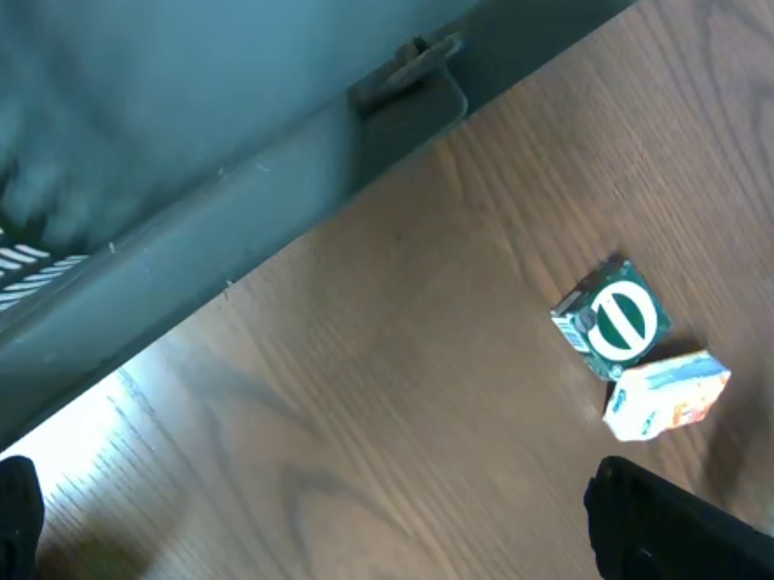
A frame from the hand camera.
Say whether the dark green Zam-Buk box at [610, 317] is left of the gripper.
no
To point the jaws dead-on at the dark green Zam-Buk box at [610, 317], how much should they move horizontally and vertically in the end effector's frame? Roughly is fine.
Shift 0.21 m right and 0.12 m down.
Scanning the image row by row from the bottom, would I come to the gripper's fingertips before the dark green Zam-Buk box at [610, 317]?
Yes.
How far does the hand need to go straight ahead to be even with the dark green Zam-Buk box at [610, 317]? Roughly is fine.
It's 0.28 m.
